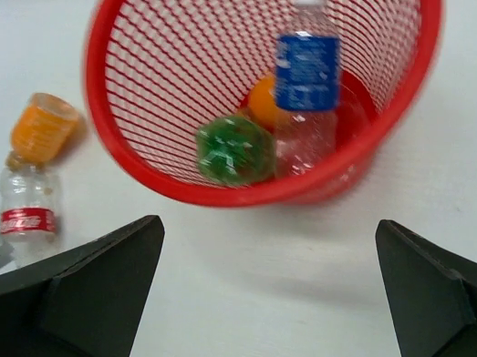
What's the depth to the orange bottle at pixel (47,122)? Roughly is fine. 48 cm.
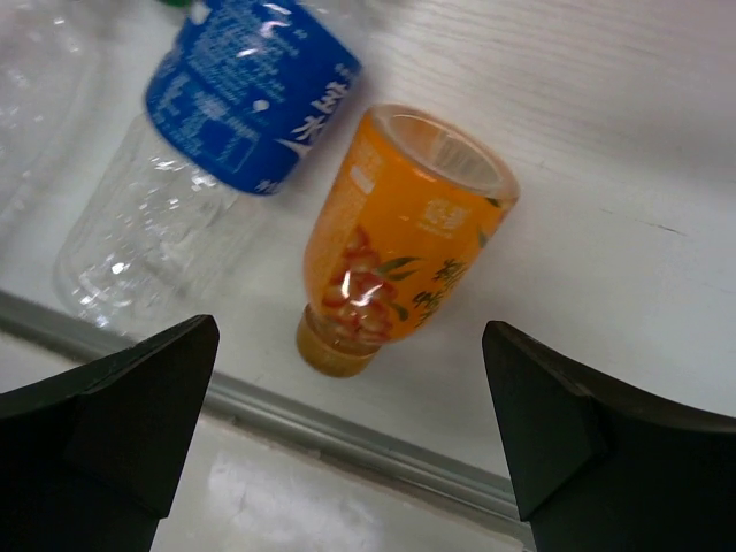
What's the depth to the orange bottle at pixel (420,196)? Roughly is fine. 14 cm.
